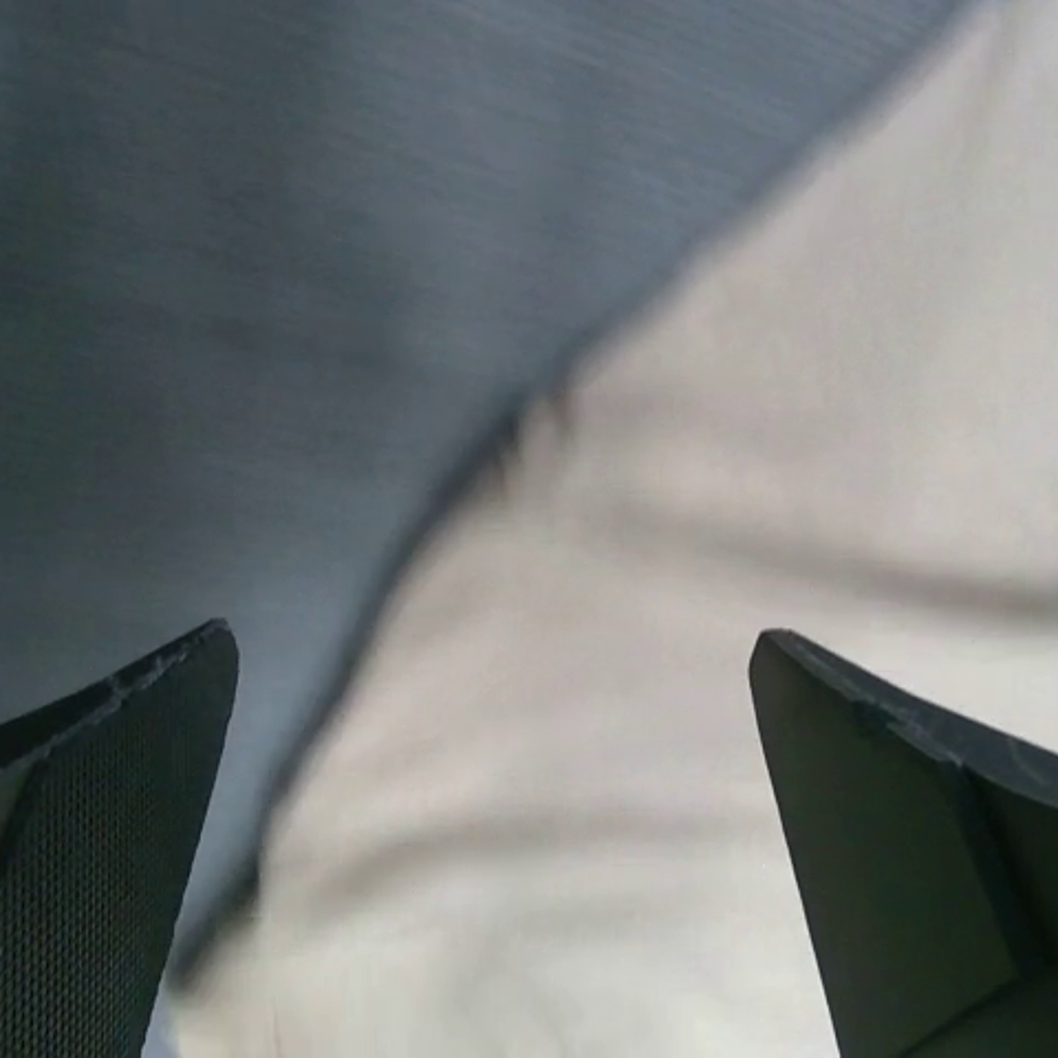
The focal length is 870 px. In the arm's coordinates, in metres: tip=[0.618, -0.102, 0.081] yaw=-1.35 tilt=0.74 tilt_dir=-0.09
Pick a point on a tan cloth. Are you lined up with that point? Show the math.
Tan cloth: pixel (937, 375)
Where the gripper would land if lowered straight down: (440, 573)
Offset right in the image ≈ 0.129 m
Offset up in the image ≈ 0.046 m
Image right, in the arm's axes = (cos(yaw), sin(yaw)) = (cos(-1.35), sin(-1.35)) = (0.219, -0.976)
Image up, in the arm's axes = (-sin(yaw), cos(yaw)) = (0.976, 0.219)
Move = offset right * image right + offset up * image up = 0.129 * (0.219, -0.976) + 0.046 * (0.976, 0.219) = (0.073, -0.116) m
Target = tip + move = (0.618, -0.102) + (0.073, -0.116) = (0.691, -0.218) m
Distance to move = sqrt(0.073^2 + (-0.116)^2) = 0.137 m
Lined up (within 0.02 m)? 0.137 >= 0.02, so no
